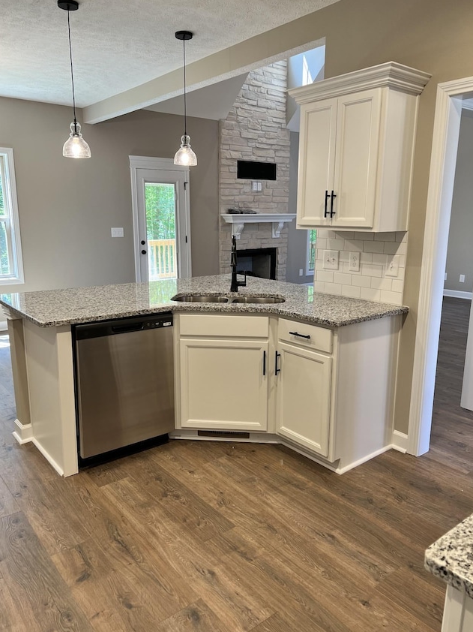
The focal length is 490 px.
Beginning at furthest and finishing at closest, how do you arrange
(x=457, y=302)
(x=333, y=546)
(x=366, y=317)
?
(x=457, y=302) → (x=366, y=317) → (x=333, y=546)

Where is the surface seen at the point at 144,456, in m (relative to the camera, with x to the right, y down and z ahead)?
(-0.55, 0.83, 2.88)

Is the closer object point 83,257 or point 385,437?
point 385,437

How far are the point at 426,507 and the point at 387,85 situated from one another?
6.96ft

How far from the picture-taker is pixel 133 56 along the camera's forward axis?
3888mm

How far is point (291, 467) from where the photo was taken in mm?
2755

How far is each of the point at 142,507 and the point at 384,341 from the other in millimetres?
1593

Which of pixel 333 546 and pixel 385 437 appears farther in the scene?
pixel 385 437

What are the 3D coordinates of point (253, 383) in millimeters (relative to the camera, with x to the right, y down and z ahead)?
(104, 405, 2935)

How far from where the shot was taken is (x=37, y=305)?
280 centimetres

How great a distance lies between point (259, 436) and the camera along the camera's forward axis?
3065mm

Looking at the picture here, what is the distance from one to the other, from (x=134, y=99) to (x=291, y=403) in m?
3.70

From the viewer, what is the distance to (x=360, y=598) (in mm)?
1811

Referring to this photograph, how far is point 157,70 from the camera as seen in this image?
434 centimetres

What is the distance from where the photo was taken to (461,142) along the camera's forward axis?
7.40 meters

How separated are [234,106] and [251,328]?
4879 mm

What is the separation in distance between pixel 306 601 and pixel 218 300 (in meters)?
1.88

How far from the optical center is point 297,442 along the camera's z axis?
281cm

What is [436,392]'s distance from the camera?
3899 mm

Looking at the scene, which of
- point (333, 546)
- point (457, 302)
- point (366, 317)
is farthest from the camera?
point (457, 302)

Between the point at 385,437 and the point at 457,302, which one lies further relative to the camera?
the point at 457,302

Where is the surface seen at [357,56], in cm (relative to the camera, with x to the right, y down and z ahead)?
(71, -152, 287)

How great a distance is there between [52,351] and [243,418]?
118 centimetres
